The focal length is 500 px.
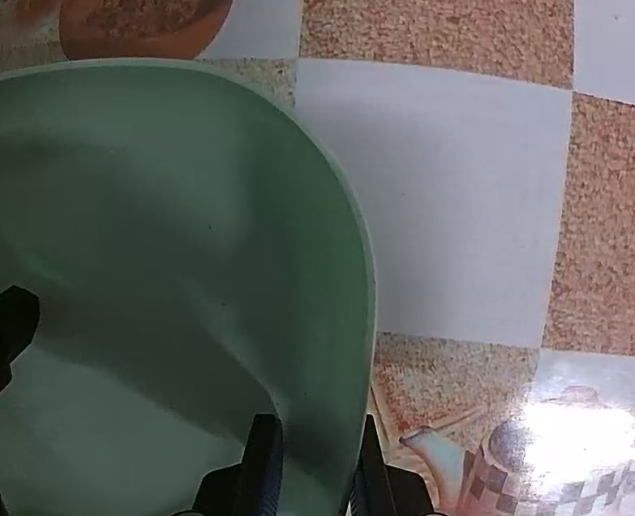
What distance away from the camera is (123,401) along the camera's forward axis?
0.418ft

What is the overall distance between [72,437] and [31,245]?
57 mm

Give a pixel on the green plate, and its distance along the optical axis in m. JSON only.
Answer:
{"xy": [142, 267], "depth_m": 0.119}

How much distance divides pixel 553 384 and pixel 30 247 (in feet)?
0.514

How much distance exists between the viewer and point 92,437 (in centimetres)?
12.7

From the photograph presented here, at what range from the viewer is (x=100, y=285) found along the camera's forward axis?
0.122 metres

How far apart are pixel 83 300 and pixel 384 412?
0.308 feet

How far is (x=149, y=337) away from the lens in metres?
0.124

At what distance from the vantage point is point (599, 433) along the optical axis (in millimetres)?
137

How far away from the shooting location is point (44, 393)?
0.413 ft

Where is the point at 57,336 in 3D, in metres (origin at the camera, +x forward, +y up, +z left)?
(0.125, -0.021, 0.073)

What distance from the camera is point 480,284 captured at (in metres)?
0.137

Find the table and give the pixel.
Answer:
[620,202]

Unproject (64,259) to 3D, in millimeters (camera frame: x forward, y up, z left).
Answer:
(120, 1, 67)

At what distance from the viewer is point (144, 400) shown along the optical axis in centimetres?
12.7

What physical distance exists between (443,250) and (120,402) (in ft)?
0.328
